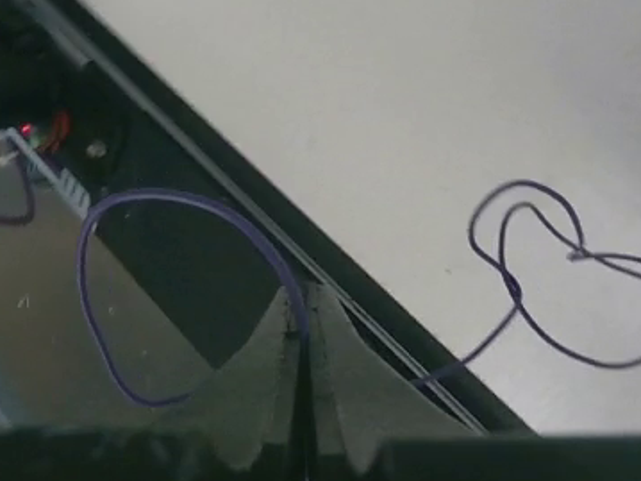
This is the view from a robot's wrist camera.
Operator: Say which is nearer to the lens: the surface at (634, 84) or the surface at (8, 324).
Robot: surface at (634, 84)
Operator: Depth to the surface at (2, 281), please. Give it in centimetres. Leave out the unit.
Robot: 70.5
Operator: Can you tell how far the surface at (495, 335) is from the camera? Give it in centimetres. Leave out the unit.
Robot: 39.9
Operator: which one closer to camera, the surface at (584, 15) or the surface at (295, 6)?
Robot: surface at (584, 15)
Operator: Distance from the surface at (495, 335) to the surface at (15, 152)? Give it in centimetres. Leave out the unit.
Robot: 45.7
